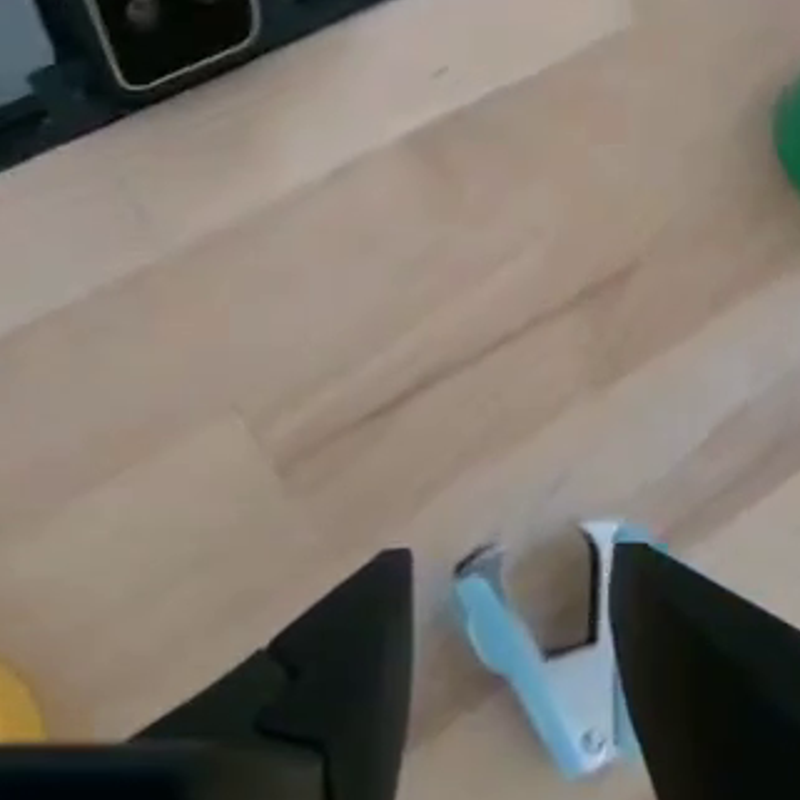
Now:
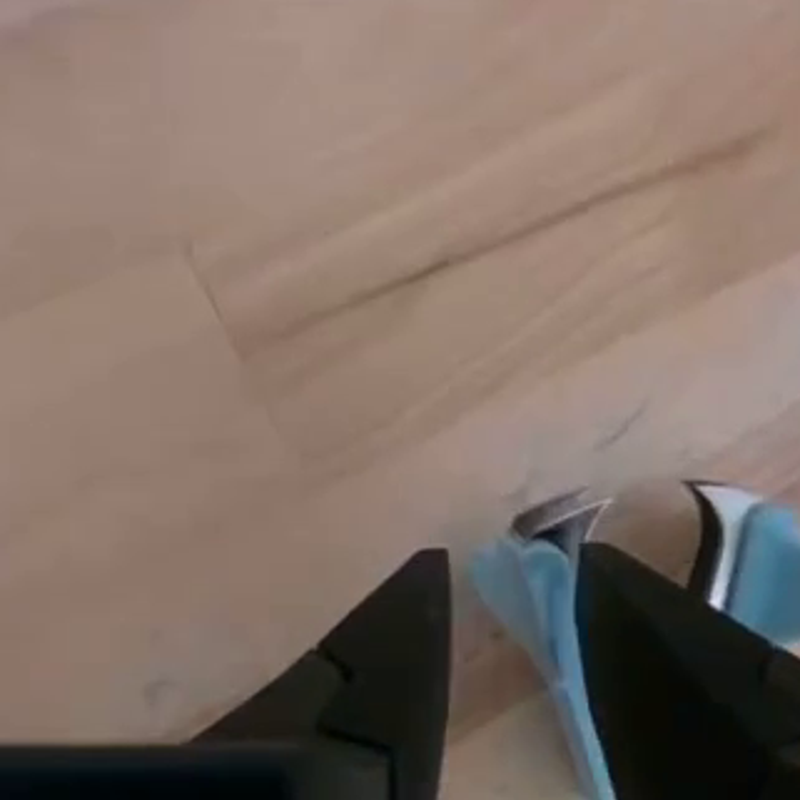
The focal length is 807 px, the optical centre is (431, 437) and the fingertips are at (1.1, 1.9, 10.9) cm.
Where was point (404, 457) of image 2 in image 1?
[397, 529]
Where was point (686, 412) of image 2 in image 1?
[600, 470]
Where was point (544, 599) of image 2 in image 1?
[488, 620]
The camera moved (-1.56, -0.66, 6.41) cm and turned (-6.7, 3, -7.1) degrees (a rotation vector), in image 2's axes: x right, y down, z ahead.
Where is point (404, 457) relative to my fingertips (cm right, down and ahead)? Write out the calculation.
Same point in image 1: (397, 529)
Lens distortion: small
Corrected for the turn = (397, 529) rotated by (6.7, -3, 7.1) degrees = (350, 427)
Shift in x = 350 − 404 = -54 px
Pixels from centre = 350 − 431 = -81 px
Depth = (focal length × move right − pixels from centre × move ahead) / shift = (807 × (-1.56) − (-81) × 6.41) / (-54) = (-1258.92 − (-519.21)) / (-54) = -739.71 / (-54) = 13.7 cm
Right of the camera = (x − centre x) × depth / focal length = (404 − 431) × 13.7 / 807 = -0.5 cm
Down from the camera = (y − centre y) × depth / focal length = (457 − 437) × 13.7 / 807 = 0.3 cm
Offset = (right, down, depth) − fingertips = (-0.5, 0.3, 13.7) − (1.1, 1.9, 10.9) = (-1.6, -1.6, 2.8) cm
If I closed now, would that point be between the fingertips? no
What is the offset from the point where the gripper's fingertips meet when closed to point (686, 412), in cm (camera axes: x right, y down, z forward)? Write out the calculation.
Same point in image 1: (600, 470)
Lens distortion: small
Corrected for the turn = (600, 470) rotated by (6.7, -3, 7.1) degrees = (557, 394)
Shift in x = 557 − 686 = -129 px
Pixels from centre = 557 − 431 = 126 px
Depth = (focal length × move right − pixels from centre × move ahead) / shift = (807 × (-1.56) − 126 × 6.41) / (-129) = (-1258.92 − 807.66) / (-129) = -2066.58 / (-129) = 16.0 cm
Right of the camera = (x − centre x) × depth / focal length = (686 − 431) × 16.0 / 807 = 5.1 cm
Down from the camera = (y − centre y) × depth / focal length = (412 − 437) × 16.0 / 807 = -0.5 cm
Offset = (right, down, depth) − fingertips = (5.1, -0.5, 16.0) − (1.1, 1.9, 10.9) = (4.0, -2.4, 5.1) cm
If I closed now, would that point be between the fingertips? no
